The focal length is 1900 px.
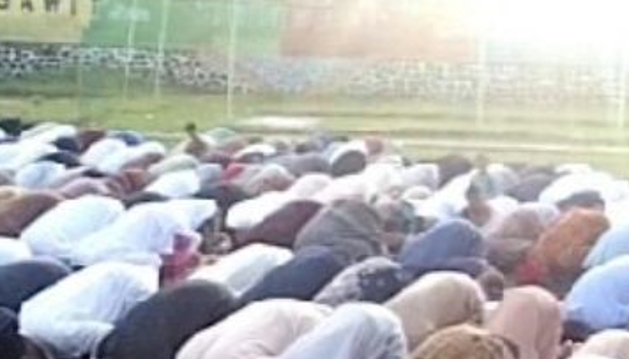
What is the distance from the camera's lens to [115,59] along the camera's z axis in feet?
90.9

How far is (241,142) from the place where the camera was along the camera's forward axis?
1626cm

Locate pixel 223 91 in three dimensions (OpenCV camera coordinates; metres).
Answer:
(-1.34, -1.30, 28.05)

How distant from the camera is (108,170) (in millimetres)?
14236

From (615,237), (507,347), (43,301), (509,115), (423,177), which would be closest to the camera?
(507,347)

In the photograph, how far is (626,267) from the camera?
9386 mm

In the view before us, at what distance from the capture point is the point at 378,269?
892 cm

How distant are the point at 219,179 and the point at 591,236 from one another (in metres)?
3.41

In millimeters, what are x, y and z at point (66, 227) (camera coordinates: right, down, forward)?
(-1445, 278, 11031)

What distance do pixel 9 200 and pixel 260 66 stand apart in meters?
16.7

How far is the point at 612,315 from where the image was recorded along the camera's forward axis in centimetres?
912

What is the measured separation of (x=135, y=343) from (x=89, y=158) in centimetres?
699

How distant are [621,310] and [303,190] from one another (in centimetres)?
379

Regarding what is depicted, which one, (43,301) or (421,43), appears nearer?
(43,301)

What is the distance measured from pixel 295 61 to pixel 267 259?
62.8 feet

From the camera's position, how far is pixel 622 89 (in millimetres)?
26576

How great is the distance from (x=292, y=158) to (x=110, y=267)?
19.0 feet

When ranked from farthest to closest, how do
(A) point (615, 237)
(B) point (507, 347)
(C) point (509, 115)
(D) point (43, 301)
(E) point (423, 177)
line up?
(C) point (509, 115) → (E) point (423, 177) → (A) point (615, 237) → (D) point (43, 301) → (B) point (507, 347)

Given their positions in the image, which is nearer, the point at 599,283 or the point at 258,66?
the point at 599,283

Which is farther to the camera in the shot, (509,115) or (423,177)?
(509,115)

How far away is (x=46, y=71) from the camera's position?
91.7 feet

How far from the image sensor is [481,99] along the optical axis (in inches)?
1056

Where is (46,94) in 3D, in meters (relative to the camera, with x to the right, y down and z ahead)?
(-3.85, -1.22, 27.24)
